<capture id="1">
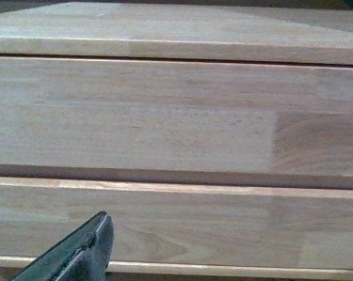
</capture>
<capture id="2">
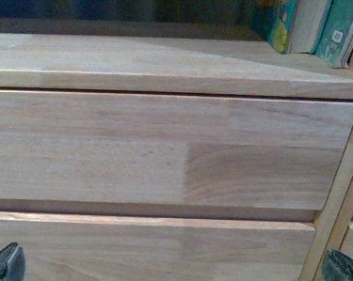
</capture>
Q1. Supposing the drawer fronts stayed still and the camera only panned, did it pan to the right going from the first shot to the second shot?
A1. yes

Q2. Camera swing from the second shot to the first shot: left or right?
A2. left

